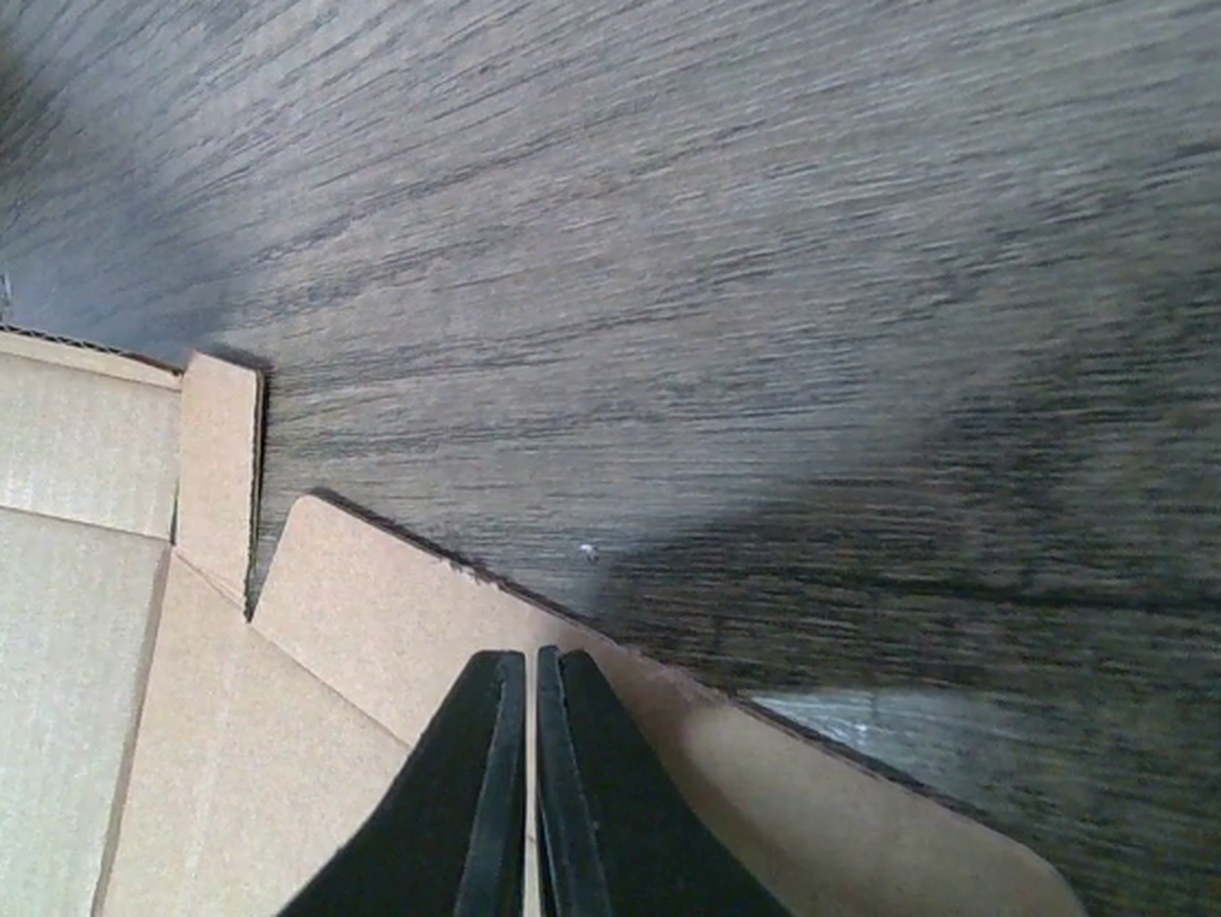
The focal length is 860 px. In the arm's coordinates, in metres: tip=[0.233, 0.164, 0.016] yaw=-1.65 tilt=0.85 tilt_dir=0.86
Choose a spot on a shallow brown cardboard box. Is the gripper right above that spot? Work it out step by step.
Shallow brown cardboard box: at (66, 725)
Spot straight below the gripper: (558, 689)
Error right in the picture ≈ -0.113 m
Error up in the picture ≈ -0.029 m
Picture right, in the arm's axes = (cos(yaw), sin(yaw)) = (cos(-1.65), sin(-1.65)) = (-0.079, -0.997)
Picture up, in the arm's axes = (-sin(yaw), cos(yaw)) = (0.997, -0.079)
Move = error right × picture right + error up × picture up = -0.113 × (-0.079, -0.997) + (-0.029) × (0.997, -0.079) = (-0.020, 0.115) m
Goal = tip + move = (0.233, 0.164) + (-0.020, 0.115) = (0.213, 0.279) m
Length of the move = √((-0.020)² + 0.115²) = 0.117 m
Lined up (within 0.02 m)? 0.117 ≥ 0.02, so no
